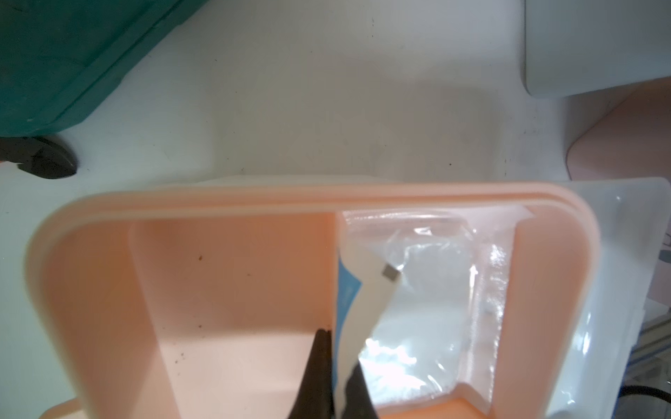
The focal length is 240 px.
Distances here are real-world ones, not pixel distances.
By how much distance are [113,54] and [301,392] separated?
7.99 inches

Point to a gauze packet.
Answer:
[366,294]

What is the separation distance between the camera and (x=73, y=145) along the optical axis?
6.68 inches

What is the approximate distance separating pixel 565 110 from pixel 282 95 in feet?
0.978

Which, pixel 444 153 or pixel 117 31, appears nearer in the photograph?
pixel 117 31

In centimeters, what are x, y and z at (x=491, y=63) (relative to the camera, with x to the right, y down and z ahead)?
(14.9, -13.1, 22.5)

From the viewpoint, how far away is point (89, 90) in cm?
15.0

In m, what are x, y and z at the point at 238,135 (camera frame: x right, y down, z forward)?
(-0.079, -0.056, 0.192)

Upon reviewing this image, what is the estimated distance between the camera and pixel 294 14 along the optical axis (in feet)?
0.600

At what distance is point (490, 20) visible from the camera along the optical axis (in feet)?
0.712

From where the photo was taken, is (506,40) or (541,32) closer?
(541,32)

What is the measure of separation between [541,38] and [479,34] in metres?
0.049

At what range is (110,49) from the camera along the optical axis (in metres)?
0.140

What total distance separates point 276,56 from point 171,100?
0.283 ft

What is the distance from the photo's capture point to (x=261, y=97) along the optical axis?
0.189 meters

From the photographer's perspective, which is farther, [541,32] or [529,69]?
[529,69]

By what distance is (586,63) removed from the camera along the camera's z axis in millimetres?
180

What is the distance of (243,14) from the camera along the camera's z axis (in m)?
0.176
